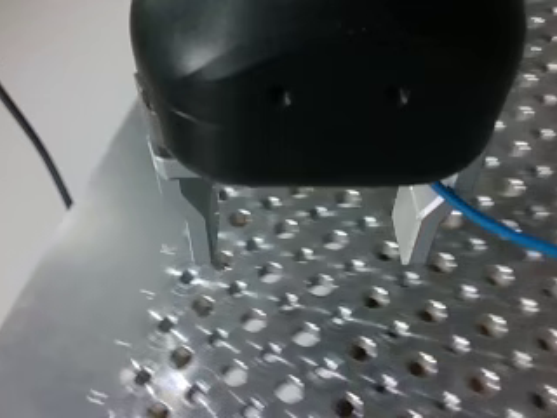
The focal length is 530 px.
What's the depth of the point at (x=94, y=65) in this frame (cm)? Answer in a sentence. It's 27.6 cm away.
Estimate the camera's range to the point at (x=11, y=229). (in cm) Tell me briefly. Roughly 23.8 cm from the viewpoint.
In three-dimensional space, how far apart are the point at (x=387, y=288) and the point at (x=211, y=321) (cm)? Tell me briefly. Roughly 6.6 cm.
Quick one: depth of the point at (x=387, y=288) (cm)? Answer in a sentence. The camera is 19.5 cm from the point at (x=387, y=288).
I'm wondering how far the point at (x=11, y=229) is from the point at (x=540, y=215). (in cm) Answer in a sentence. The distance is about 22.4 cm.
From this vantage point, how far off is the point at (x=211, y=321) (cm)? Tell me briefly. Looks like 19.4 cm.
Tell me the distance from the viewpoint to the point at (x=115, y=20). (in cm) Answer in a sentence. It's about 29.7 cm away.
How far off is the point at (x=295, y=267) from whoever took this picture (cm)? Tell me briefly. Depth: 20.3 cm.
